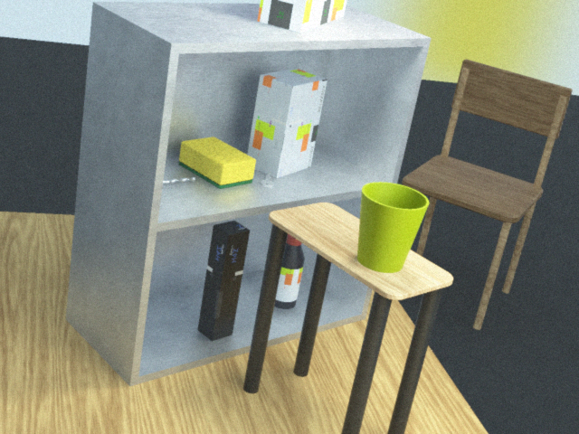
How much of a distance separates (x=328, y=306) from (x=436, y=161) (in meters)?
2.002

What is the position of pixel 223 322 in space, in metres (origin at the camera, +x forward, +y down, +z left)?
(1.536, 0.173, 0.108)

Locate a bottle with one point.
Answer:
(289, 274)

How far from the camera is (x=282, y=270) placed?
164.7cm

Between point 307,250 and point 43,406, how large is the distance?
64.2cm

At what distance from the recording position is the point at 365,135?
1635 mm

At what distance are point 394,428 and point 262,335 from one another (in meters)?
0.236

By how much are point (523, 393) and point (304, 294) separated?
1.568m

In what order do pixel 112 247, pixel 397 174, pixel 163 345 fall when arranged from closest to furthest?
pixel 112 247, pixel 163 345, pixel 397 174

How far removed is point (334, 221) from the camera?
1.359 metres

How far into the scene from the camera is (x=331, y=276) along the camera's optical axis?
175.6cm

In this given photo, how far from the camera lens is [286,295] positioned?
1.664 m

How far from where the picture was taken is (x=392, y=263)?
1.226m

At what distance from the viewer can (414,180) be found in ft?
11.086

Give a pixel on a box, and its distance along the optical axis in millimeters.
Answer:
[223, 279], 1491 millimeters

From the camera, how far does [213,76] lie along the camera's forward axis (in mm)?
1529

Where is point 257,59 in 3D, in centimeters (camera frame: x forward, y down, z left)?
(157.3, -26.6, 5.4)

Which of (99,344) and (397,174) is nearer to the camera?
(99,344)

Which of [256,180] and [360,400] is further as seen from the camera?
[256,180]
